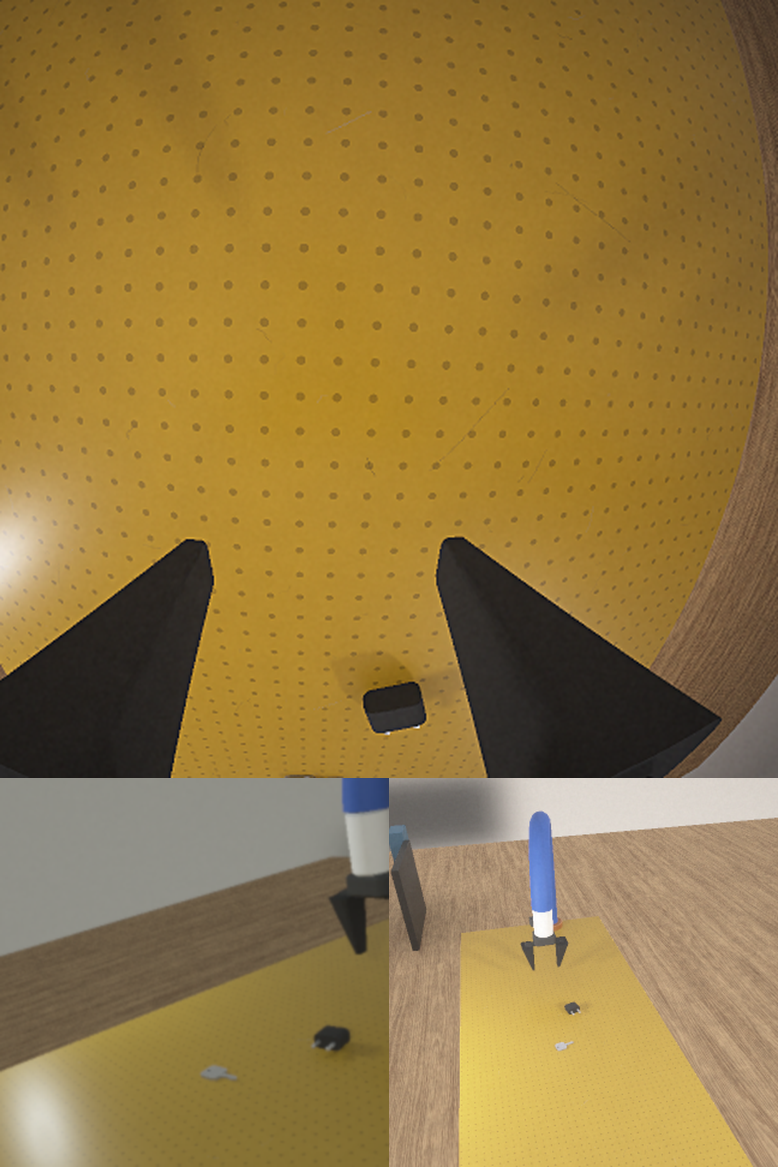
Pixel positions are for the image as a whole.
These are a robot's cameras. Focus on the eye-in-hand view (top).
Input: The spot at pixel (623,334) nearer to the lens than the spot at pixel (105,240)? (yes/no)
Output: No
Input: When you look at this photo, can you tell me which of the two, the plug located at (395,707) or the spot at pixel (138,138), is positioned farther away from the camera that took it? Answer in a sentence.
Output: Seen from the camera, of the plug located at (395,707) and the spot at pixel (138,138) the further one is the plug located at (395,707).
Input: Would the spot at pixel (736,528) be more than 30 inches from the camera in this shot? (yes/no)
Output: Yes
Input: how far away is the spot at pixel (318,43) from the camera in this shot
Answer in a sentence.
Output: In this image, the depth of the spot at pixel (318,43) is roughly 5.0 inches.
Input: How much distance separates the camera from the spot at pixel (254,635)? Answer in a sentence.
Output: From the lens, the spot at pixel (254,635) is about 7.2 inches away.
Input: So how far away from us is the spot at pixel (705,133) in this picture? Answer in a sentence.
Output: The estimated depth of the spot at pixel (705,133) from the camera is 6.3 inches.
Input: distance the spot at pixel (254,635) and the plug located at (395,707)
Answer in a sentence.
Output: A straight line from the spot at pixel (254,635) to the plug located at (395,707) would be 3.5 inches long.
